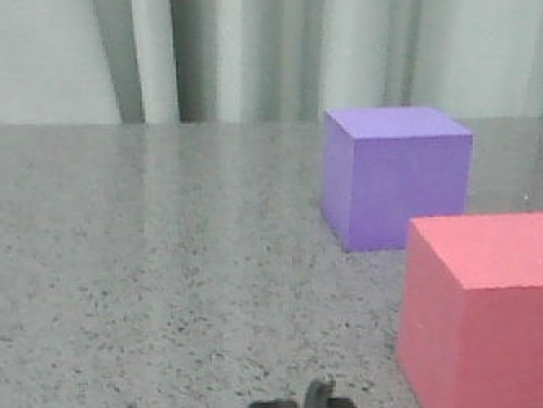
Planning a pinch grasp on the purple cube at (397, 164): how wide is it? Use a full sentence.
=> Width-wise, the purple cube at (397, 164) comes in at 0.078 m.
farther from camera: the pink cube at (522, 323) or the purple cube at (397, 164)? Use a full sentence.
=> As for the pink cube at (522, 323) and the purple cube at (397, 164), the farther away is the purple cube.
